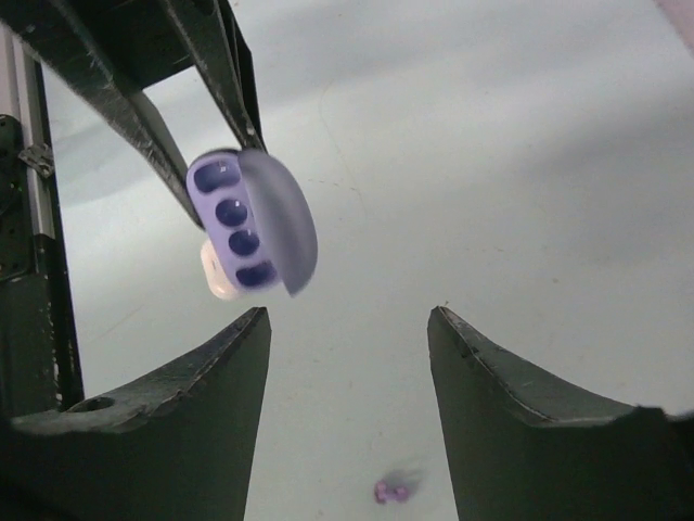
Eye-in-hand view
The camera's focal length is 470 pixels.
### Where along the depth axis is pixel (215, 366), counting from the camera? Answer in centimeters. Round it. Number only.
9

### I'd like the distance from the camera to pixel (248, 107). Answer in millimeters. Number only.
197

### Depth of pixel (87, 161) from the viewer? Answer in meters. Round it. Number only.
0.52

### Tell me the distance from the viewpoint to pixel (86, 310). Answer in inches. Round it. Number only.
18

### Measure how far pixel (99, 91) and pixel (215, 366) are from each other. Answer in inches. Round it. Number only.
5

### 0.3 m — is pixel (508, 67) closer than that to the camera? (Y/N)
N

